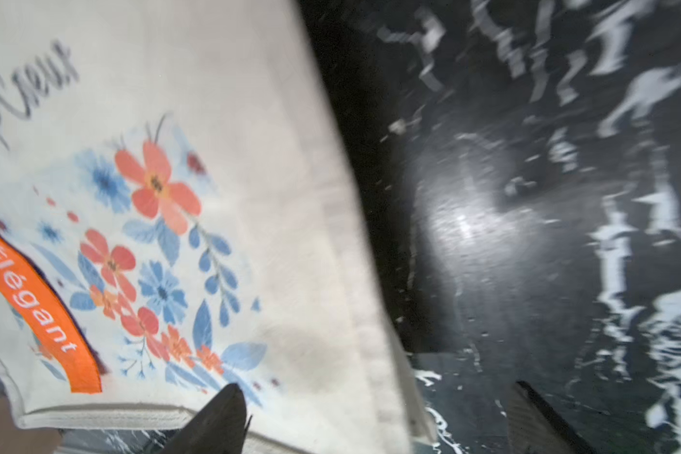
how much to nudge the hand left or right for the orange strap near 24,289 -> left 244 mm
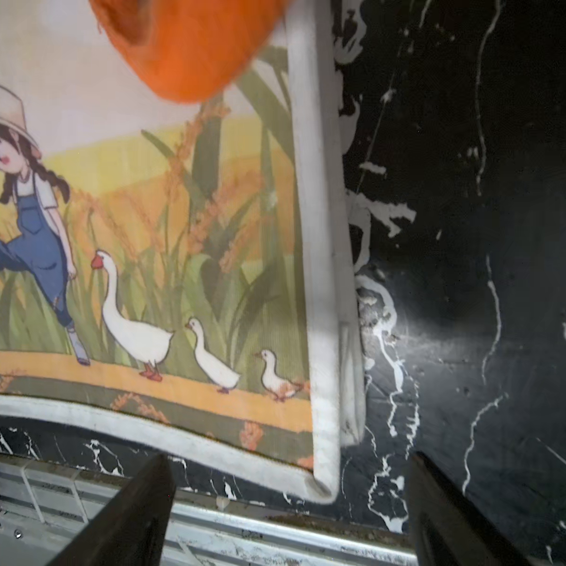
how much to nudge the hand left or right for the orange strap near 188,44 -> left 36 mm
